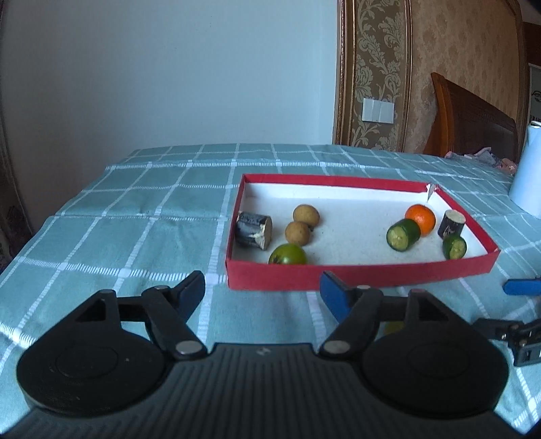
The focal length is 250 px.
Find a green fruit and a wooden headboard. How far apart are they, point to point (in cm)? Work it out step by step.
Green fruit: pixel (286, 253), depth ≈ 20.5 cm
Wooden headboard: pixel (466, 125), depth ≈ 100.8 cm
Gap in the image plane ≈ 124.4 cm
Depth gap = 100.8 - 20.5 = 80.3 cm
Distance = √(gap in the image plane² + depth gap²) = √(124.4² + 80.3²) = 148.1 cm
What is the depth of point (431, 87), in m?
0.959
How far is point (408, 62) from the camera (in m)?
0.800
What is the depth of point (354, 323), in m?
0.071
